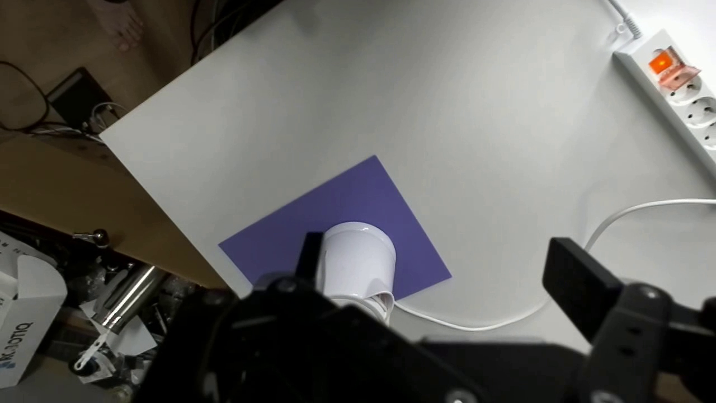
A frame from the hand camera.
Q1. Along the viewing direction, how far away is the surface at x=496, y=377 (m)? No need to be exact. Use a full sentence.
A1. From the lens, the surface at x=496, y=377 is about 0.09 m away.

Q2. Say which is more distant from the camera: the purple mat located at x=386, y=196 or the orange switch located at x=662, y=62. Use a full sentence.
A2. As for the purple mat located at x=386, y=196 and the orange switch located at x=662, y=62, the farther away is the purple mat.

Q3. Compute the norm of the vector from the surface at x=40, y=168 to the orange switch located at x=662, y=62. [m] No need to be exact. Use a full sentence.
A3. The real-world distance between the surface at x=40, y=168 and the orange switch located at x=662, y=62 is approximately 1.42 m.

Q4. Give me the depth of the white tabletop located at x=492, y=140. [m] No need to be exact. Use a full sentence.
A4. As far as I can tell, the white tabletop located at x=492, y=140 is 0.60 m from the camera.

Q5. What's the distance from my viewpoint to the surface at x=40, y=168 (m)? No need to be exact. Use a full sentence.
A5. Along the camera's viewing axis, the surface at x=40, y=168 is 1.15 m out.

